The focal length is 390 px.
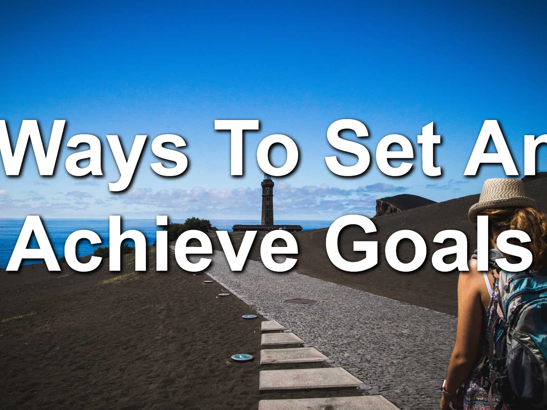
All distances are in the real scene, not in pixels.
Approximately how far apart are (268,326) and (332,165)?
11.0ft

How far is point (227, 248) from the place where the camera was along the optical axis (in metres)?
9.36

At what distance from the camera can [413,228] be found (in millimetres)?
28091

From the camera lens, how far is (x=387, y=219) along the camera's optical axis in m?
35.1

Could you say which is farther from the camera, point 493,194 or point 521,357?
point 493,194

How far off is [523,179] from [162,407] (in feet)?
123

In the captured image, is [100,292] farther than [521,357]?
Yes

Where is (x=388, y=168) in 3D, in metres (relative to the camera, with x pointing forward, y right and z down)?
(7.09, 2.07, -0.66)

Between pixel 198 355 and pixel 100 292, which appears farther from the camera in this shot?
pixel 100 292

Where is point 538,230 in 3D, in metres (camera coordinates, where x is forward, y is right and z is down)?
(1.79, 1.20, 0.12)

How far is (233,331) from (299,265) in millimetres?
12277

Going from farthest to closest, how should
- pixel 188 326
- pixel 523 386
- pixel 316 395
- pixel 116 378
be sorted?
pixel 188 326, pixel 116 378, pixel 316 395, pixel 523 386

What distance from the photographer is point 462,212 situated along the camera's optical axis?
2850cm

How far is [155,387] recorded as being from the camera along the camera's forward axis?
5.31 meters

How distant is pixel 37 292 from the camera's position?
17482 millimetres

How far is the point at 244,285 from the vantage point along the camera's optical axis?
12.6m

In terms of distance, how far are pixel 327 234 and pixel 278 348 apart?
2.87 meters

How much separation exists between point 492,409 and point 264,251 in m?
7.33

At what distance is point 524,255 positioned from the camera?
5.71 ft

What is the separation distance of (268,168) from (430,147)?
307 centimetres

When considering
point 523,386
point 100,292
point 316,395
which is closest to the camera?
point 523,386

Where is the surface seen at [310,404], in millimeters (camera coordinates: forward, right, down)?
(4412, 411, 2233)

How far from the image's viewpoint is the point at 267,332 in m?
7.39
